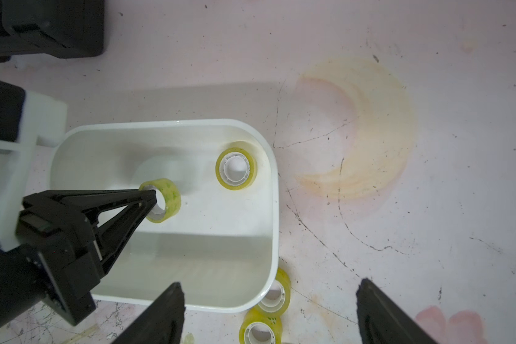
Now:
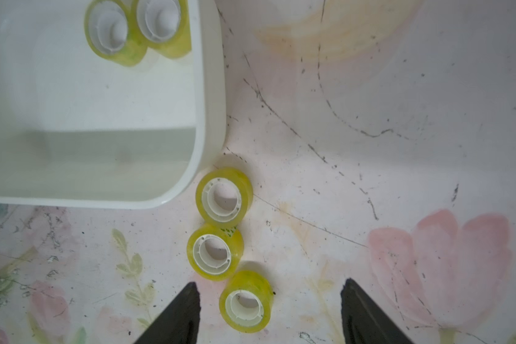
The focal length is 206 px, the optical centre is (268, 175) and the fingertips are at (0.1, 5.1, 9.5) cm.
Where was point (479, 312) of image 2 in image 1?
out of view
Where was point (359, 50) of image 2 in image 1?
[365, 193]
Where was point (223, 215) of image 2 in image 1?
[270, 306]
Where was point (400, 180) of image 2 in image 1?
[400, 282]
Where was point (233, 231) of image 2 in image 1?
[276, 318]
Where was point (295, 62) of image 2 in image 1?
[322, 197]
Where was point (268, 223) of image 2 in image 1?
[302, 311]
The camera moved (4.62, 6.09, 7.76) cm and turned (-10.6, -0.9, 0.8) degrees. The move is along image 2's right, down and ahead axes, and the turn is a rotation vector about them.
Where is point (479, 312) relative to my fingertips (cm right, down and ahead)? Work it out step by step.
Match in image 1: out of view, so can't triangulate
Depth by eye: about 16.8 cm
Right of the camera: about 17.2 cm
Down from the camera: about 10.4 cm
Offset = (right, down, depth) - fingertips = (17.2, 10.4, 16.8) - (0.1, 5.1, 9.5) = (17.1, 5.3, 7.3) cm
If I closed now, would that point be between the fingertips? no
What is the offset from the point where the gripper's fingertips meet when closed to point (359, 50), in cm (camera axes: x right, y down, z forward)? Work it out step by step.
Match in image 1: (365, 193)
Lens distortion: small, but non-square pixels can throw off triangulation
Depth by eye: about 15.2 cm
Right of the camera: about 6.7 cm
Down from the camera: about -8.6 cm
Offset = (right, down, depth) - fingertips = (6.7, -8.6, 15.2) - (0.1, 5.1, 9.5) = (6.6, -13.7, 5.7) cm
If I closed now, would that point be between the fingertips? no
